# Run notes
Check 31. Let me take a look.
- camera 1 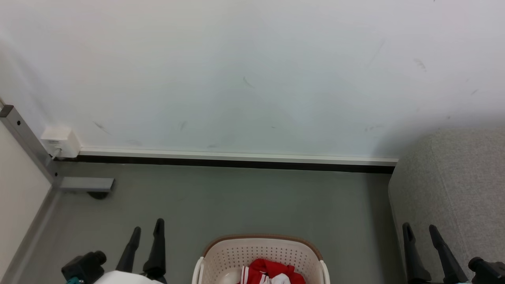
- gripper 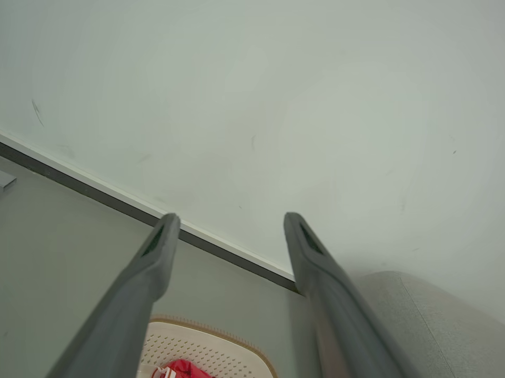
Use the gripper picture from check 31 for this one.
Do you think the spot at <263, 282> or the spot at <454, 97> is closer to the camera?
The spot at <454, 97>
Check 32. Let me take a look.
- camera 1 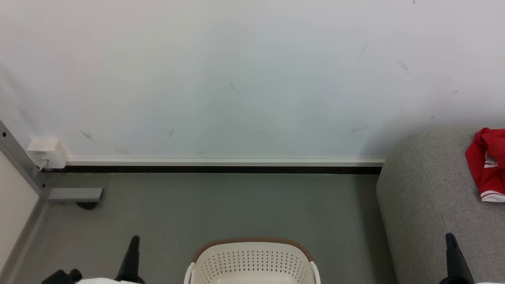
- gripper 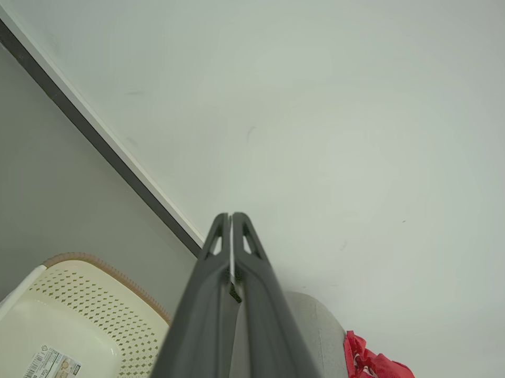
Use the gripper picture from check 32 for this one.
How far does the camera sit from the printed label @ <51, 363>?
36.2 centimeters
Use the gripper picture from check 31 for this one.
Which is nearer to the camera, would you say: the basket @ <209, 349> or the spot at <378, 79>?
The basket @ <209, 349>
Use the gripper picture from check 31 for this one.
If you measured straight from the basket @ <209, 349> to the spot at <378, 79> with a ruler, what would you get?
61.3 centimeters
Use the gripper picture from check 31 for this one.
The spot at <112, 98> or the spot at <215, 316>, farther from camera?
The spot at <215, 316>
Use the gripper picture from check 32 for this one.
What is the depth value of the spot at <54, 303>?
39.6 centimeters
